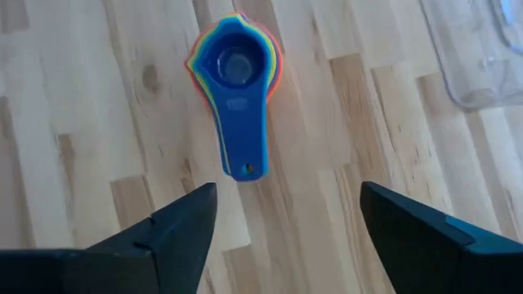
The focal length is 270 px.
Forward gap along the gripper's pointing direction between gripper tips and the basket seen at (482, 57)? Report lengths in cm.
22.4 centimetres.
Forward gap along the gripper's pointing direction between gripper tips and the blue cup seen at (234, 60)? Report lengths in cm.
14.7 centimetres.
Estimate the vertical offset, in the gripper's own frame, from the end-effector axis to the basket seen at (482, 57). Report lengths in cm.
Up 4.7 centimetres.
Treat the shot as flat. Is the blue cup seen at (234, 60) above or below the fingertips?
Above.
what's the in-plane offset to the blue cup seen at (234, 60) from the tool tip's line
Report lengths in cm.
Left 3.8 centimetres, up 4.6 centimetres.
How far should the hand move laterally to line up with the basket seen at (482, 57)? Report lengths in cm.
Right 23.8 centimetres.
